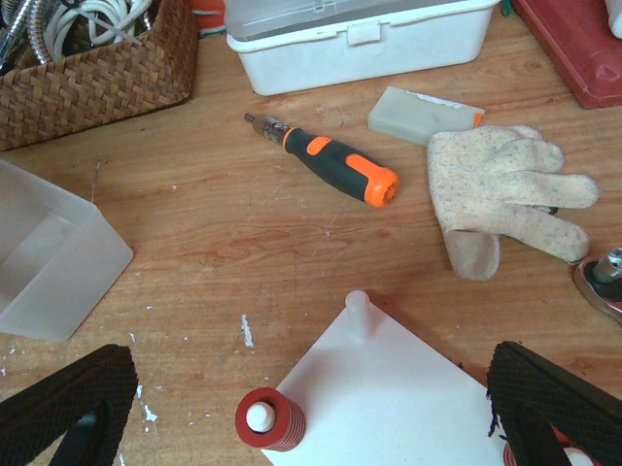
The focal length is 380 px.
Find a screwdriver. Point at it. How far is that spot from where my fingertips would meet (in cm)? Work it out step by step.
Where the fingertips would meet: at (311, 361), depth ~ 9.6 cm
Screwdriver: at (342, 165), depth ~ 31.6 cm
Ahead = object depth - fingertip depth = 31.6 - 9.6 = 22.0 cm
Right of the fingertips ~ 2.8 cm
Down from the fingertips ~ -8.8 cm
Total distance = sqrt(ahead**2 + right**2 + down**2) = sqrt(22.0**2 + 2.8**2 + (-8.8)**2) = 23.9 cm
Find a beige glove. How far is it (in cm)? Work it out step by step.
Position in the image: (491, 175)
Edge pixels: (436, 211), (593, 180)
Apparent size = sqrt((593 - 436)**2 + (211 - 180)**2) = 160 px
True size ~ 12.6 cm
Depth = focal length * true size / apparent size = 380 * 12.6 / 160 = 29.9 cm
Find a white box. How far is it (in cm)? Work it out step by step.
Position in the image: (441, 34)
Edge pixels: (243, 65), (487, 26)
Apparent size = sqrt((487 - 243)**2 + (65 - 26)**2) = 247 px
True size ~ 24.6 cm
Depth = focal length * true size / apparent size = 380 * 24.6 / 247 = 37.8 cm
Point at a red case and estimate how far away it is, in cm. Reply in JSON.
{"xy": [570, 29], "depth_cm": 34.7}
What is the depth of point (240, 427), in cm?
19.6
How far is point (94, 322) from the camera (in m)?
0.318
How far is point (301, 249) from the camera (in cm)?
32.1
